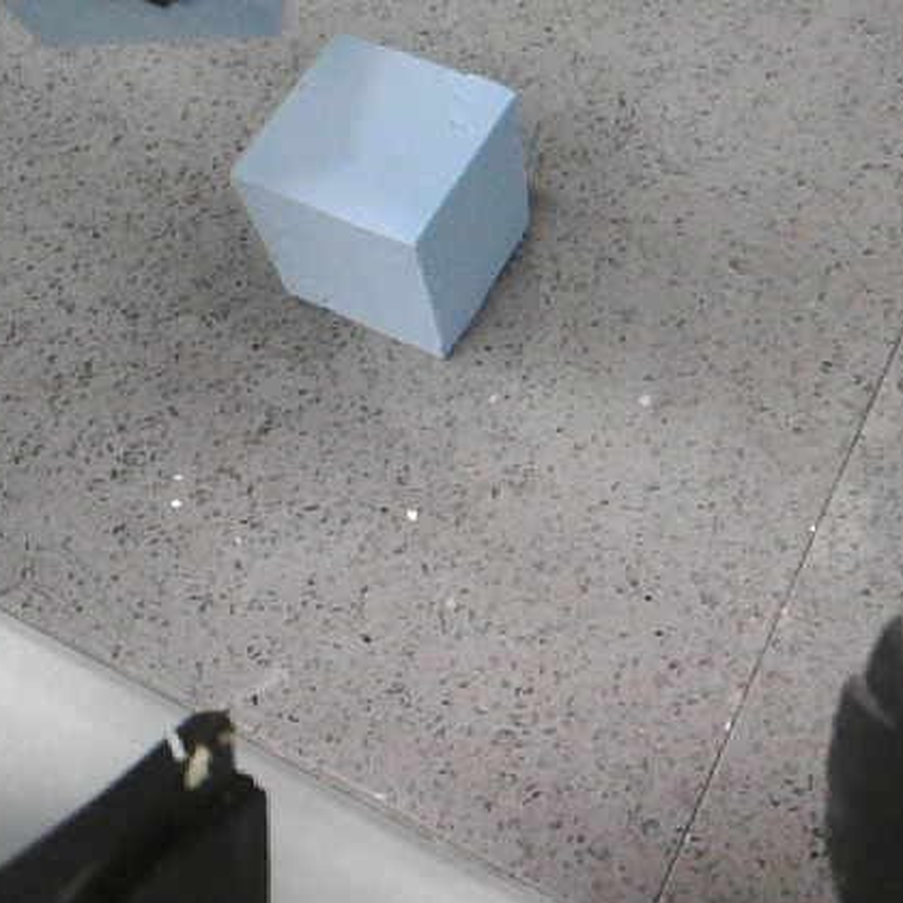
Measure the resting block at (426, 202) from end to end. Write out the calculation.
Real size ≈ 8.5 cm
Edge pixels: (263, 131), (517, 242)
Size in the image = √((517 − 263)² + (242 − 131)²) = 277 px
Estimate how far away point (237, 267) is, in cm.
36.1
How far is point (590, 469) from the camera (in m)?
0.32
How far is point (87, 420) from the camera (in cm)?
34.1
